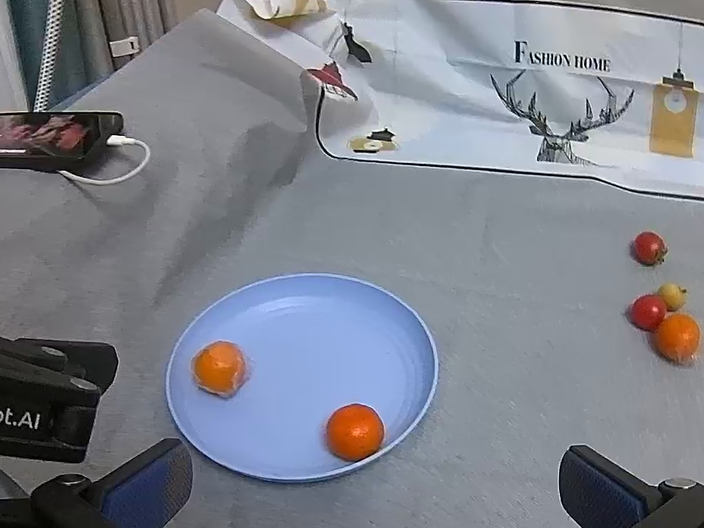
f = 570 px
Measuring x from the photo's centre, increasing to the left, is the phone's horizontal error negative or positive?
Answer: Positive
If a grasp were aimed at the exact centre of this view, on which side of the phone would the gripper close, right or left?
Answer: Right
